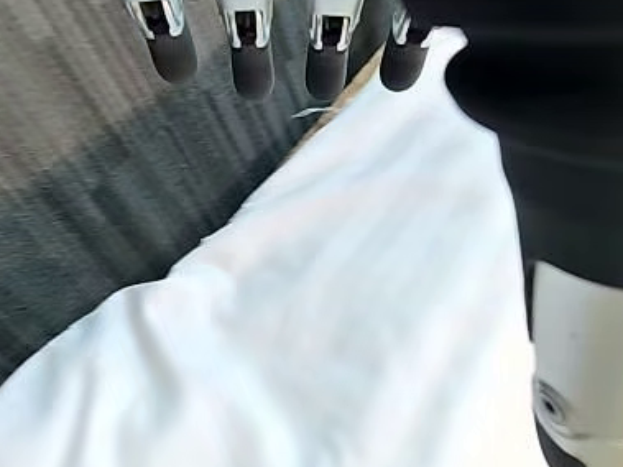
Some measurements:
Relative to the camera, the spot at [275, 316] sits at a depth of thirty-nine centimetres.
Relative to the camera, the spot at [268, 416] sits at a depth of thirty-four centimetres.
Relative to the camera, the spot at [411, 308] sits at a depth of thirty-five centimetres.
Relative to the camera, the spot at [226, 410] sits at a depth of thirty-five centimetres.
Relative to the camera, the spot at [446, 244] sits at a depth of thirty-seven centimetres.
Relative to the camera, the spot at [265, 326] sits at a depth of thirty-eight centimetres.
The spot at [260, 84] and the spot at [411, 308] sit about twenty-one centimetres from each other.
